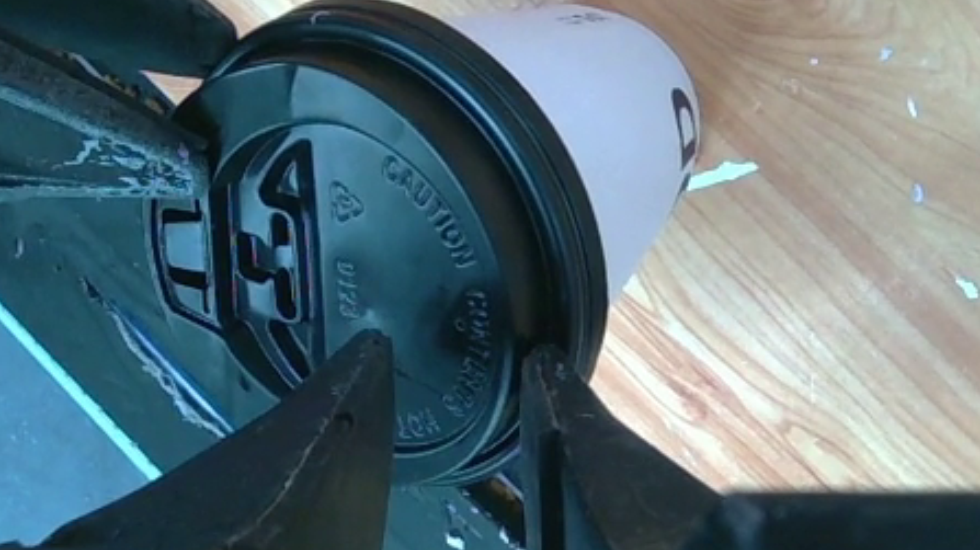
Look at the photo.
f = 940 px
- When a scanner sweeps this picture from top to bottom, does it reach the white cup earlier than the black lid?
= yes
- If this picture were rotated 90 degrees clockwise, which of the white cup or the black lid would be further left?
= the black lid
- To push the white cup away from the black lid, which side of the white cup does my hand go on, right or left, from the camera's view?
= left
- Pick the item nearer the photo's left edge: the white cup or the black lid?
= the black lid
